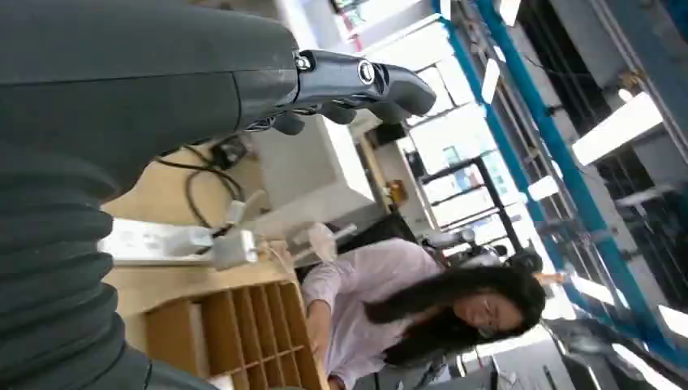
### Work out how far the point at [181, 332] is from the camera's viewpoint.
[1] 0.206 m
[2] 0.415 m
2

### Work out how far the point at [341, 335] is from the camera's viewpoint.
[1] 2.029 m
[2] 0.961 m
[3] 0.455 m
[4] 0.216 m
2

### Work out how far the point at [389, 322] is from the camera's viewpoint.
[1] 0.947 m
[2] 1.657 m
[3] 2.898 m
1

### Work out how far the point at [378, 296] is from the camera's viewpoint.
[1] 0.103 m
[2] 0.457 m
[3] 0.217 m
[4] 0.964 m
4

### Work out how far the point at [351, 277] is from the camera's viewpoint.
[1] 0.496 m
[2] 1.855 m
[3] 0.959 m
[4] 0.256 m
3

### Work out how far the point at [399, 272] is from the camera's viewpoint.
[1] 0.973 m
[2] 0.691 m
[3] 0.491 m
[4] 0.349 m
1

